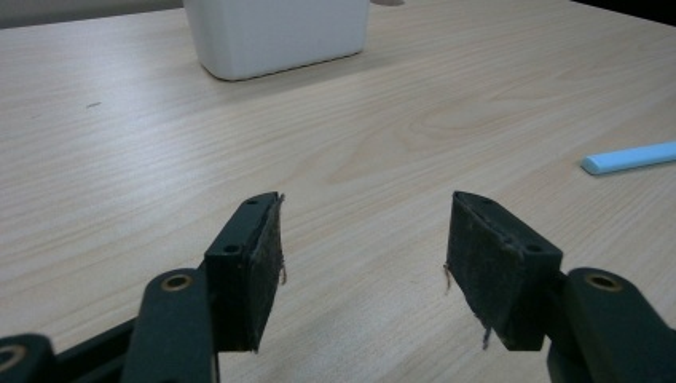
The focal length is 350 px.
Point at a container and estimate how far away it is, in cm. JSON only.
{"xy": [259, 37], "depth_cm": 25.2}
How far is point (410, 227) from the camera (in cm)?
16.4
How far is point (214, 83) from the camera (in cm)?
26.3
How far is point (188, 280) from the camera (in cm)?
6.6
